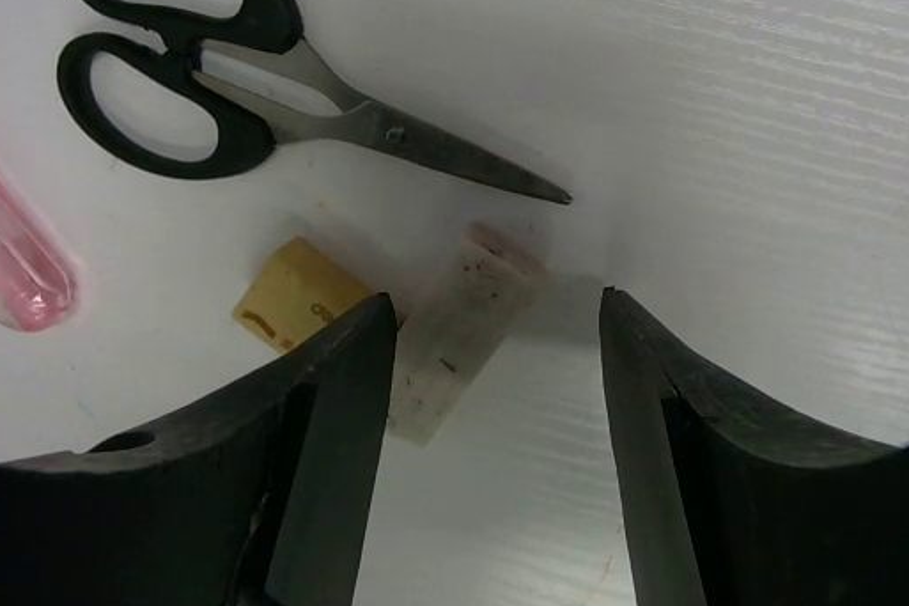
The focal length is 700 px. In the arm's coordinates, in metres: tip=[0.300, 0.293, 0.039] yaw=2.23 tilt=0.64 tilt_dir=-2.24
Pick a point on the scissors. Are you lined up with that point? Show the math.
Scissors: pixel (263, 36)
Where the gripper would land if it went straight down: (502, 298)
Gap right in the image ~ -0.052 m
Gap up in the image ~ 0.057 m
Image right, in the arm's axes = (cos(yaw), sin(yaw)) = (cos(2.23), sin(2.23)) = (-0.612, 0.790)
Image up, in the arm's axes = (-sin(yaw), cos(yaw)) = (-0.790, -0.612)
Move = gap right * image right + gap up * image up = -0.052 * (-0.612, 0.790) + 0.057 * (-0.790, -0.612) = (-0.013, -0.076) m
Goal = tip + move = (0.300, 0.293) + (-0.013, -0.076) = (0.287, 0.217) m
Length of the move = sqrt((-0.013)**2 + (-0.076)**2) = 0.077 m
Lined up (within 0.02 m)? 0.077 >= 0.02, so no
